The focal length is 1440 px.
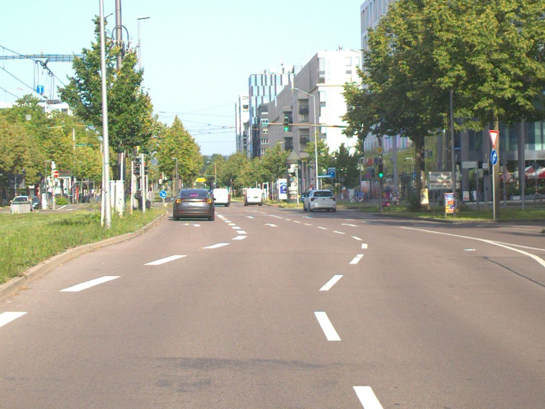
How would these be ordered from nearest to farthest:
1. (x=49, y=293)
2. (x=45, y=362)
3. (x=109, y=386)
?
(x=109, y=386) → (x=45, y=362) → (x=49, y=293)

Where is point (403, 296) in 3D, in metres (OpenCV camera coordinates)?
(1.66, 1.16, 18.29)

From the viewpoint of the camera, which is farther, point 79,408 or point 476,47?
point 476,47

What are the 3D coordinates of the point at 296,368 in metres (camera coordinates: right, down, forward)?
(0.19, 1.30, 11.48)

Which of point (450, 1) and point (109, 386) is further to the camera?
point (450, 1)

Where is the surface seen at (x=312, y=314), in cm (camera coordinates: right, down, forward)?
(44, 121, 1594)

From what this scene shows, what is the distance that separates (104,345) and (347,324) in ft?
10.2

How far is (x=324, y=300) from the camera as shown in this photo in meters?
17.8

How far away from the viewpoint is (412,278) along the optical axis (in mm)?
21590

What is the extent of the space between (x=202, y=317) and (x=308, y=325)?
4.41 feet

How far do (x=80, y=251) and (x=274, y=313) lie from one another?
1115 centimetres

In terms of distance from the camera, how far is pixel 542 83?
57.6 meters

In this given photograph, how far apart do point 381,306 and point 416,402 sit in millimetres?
7319

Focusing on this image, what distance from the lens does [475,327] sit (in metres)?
14.8

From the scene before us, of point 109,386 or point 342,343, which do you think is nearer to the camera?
point 109,386

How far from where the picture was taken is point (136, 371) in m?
11.3

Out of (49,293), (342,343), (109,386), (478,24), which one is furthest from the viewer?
(478,24)

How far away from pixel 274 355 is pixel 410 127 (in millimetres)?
67938

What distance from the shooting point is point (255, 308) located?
54.6ft

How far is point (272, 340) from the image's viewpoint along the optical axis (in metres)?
13.5

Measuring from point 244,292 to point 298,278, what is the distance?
2.66 meters

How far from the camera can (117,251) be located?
2882 centimetres

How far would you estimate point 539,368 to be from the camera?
11.6 metres
